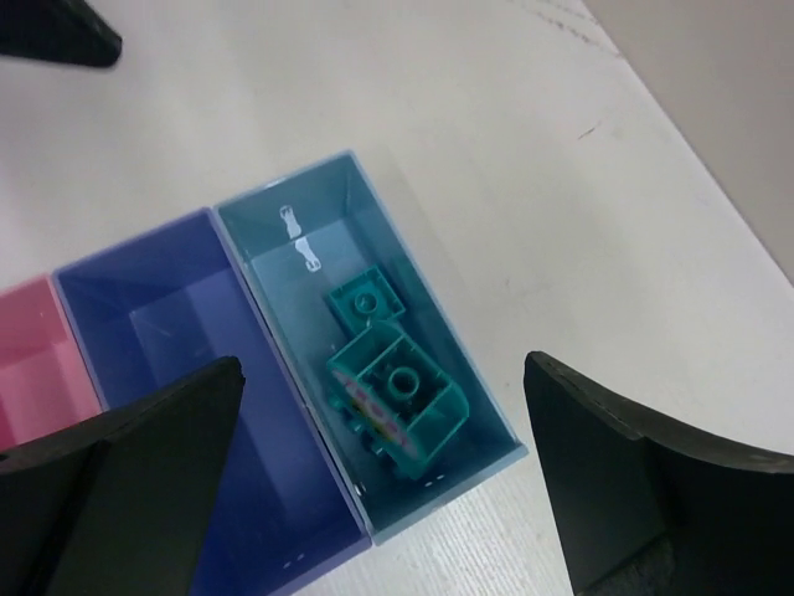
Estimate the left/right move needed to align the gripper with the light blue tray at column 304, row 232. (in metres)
In the left-right direction, the light blue tray at column 304, row 232 is displaced from the claw by 0.052 metres to the left.
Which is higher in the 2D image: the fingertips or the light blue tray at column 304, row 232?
In the 2D image, the light blue tray at column 304, row 232 appears higher than the fingertips.
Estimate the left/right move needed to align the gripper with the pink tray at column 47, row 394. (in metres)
In the left-right direction, the pink tray at column 47, row 394 is displaced from the claw by 0.185 metres to the left.
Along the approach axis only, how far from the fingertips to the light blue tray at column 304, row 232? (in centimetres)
In the pointing direction, the distance still to close between the jaws and the light blue tray at column 304, row 232 is 14.3 centimetres.
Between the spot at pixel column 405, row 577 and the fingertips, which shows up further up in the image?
The fingertips are further up in the image.
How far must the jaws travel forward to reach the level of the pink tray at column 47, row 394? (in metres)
The along-axis distance from the fingertips to the pink tray at column 47, row 394 works out to 0.050 metres.
